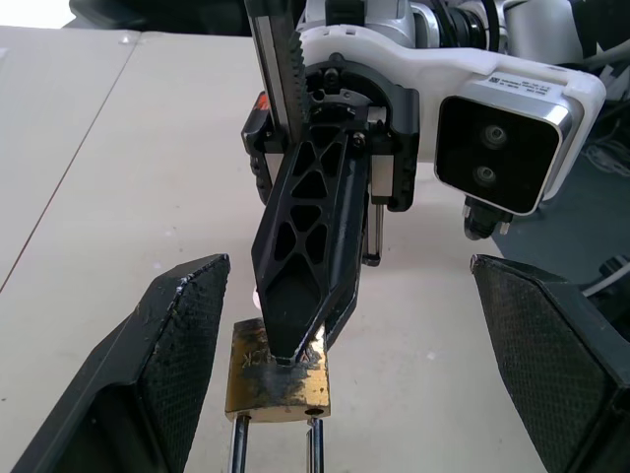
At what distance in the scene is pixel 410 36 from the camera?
0.548ft

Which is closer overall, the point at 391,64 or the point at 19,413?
the point at 391,64

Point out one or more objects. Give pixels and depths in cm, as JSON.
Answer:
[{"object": "brass padlock", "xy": [278, 382], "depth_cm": 9.1}]

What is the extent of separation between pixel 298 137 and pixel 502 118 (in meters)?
0.066

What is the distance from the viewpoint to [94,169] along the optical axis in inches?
13.65

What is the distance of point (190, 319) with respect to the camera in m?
0.078

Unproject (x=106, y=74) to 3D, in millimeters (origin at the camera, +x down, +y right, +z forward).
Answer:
(-205, -260, 478)

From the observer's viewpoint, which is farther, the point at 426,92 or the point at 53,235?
the point at 53,235

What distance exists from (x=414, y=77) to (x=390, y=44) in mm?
14

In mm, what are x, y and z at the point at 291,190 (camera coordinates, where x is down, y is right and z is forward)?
(-14, -6, 111)

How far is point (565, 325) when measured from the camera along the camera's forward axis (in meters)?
0.066

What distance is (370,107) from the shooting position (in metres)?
0.133

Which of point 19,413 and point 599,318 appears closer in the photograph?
point 599,318

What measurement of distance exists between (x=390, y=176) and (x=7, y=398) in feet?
0.754

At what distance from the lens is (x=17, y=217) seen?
297 millimetres

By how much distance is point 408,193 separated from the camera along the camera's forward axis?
0.143 m

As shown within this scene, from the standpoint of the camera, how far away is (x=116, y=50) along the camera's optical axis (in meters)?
0.533
